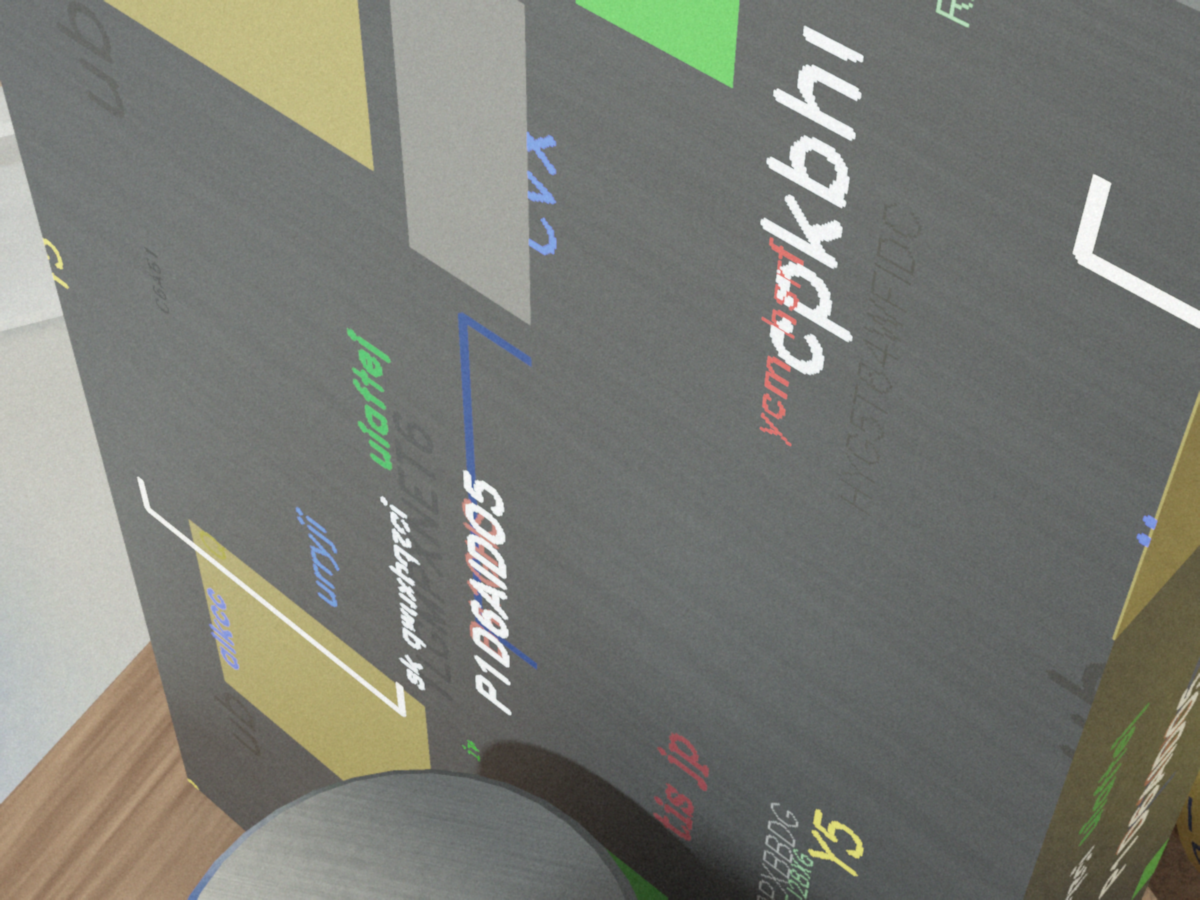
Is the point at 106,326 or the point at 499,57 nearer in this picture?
the point at 499,57

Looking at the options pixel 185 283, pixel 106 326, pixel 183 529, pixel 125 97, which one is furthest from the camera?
pixel 183 529

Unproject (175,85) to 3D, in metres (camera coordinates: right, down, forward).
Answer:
(-0.055, -0.048, 0.253)

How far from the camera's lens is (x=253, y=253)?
26.5 cm

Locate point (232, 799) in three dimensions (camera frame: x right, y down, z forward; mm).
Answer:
(-79, 76, 418)

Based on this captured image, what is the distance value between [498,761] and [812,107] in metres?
0.159

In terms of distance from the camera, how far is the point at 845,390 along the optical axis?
19.3 centimetres

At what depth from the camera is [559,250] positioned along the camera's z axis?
213 mm

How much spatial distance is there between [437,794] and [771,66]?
0.130m

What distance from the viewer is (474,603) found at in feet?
0.916

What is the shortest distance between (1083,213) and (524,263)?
0.078 m

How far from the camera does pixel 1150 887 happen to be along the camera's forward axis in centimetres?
41.7

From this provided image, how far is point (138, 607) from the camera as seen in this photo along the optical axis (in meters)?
1.355

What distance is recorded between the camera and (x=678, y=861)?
0.923ft

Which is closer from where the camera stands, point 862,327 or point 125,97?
point 862,327

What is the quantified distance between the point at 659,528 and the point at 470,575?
0.051 m

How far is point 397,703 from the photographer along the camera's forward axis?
0.322m

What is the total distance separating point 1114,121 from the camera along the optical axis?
15.1cm

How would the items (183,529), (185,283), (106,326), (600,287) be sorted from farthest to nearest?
(183,529) → (106,326) → (185,283) → (600,287)

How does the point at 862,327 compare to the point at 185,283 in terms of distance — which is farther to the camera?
the point at 185,283

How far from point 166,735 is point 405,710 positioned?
0.141 meters

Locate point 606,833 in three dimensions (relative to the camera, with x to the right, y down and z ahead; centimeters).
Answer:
(0.1, 5.8, 29.3)

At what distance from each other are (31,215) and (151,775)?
126.3cm
